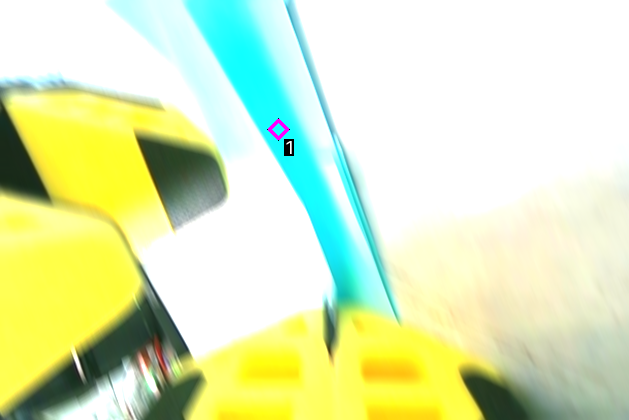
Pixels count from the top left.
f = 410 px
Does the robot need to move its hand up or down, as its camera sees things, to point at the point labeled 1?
Up.
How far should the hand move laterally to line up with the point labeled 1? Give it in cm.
Left 1.2 cm.
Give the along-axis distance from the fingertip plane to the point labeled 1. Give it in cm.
1.4 cm.
